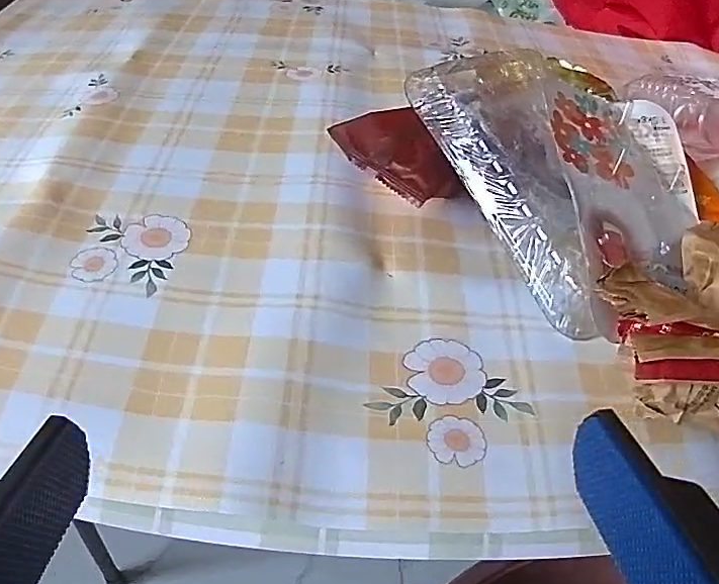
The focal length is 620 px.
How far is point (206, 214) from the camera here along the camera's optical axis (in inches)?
13.60

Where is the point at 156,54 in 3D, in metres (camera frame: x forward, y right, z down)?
(0.491, -0.176, -0.205)

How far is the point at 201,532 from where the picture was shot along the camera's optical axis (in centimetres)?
22.2

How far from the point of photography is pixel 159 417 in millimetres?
248

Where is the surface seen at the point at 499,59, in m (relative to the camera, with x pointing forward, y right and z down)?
(0.348, 0.085, -0.138)

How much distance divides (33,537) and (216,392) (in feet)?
0.59

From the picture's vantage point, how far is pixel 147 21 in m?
0.55

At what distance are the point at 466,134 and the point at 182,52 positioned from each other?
0.995 ft

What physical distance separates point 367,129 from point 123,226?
149 mm

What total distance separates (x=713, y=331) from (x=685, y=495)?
0.621 ft

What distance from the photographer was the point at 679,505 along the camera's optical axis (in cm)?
8.0

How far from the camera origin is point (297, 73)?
48.5 cm

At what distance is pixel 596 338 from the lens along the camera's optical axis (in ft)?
1.01

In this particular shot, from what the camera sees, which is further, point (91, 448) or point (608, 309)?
point (608, 309)

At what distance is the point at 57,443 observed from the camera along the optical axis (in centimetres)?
9.3

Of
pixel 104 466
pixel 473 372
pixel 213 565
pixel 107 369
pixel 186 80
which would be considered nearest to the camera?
pixel 104 466

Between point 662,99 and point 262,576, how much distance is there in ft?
2.06

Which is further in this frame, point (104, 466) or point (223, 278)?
point (223, 278)

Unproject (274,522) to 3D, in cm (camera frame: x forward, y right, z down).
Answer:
(22.3, -3.1, 8.8)

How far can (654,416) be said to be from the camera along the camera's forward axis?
274mm

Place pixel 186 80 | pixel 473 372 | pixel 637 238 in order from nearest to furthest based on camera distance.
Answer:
pixel 473 372 < pixel 637 238 < pixel 186 80

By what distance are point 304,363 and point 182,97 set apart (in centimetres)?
26.5

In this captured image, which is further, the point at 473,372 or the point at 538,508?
the point at 473,372
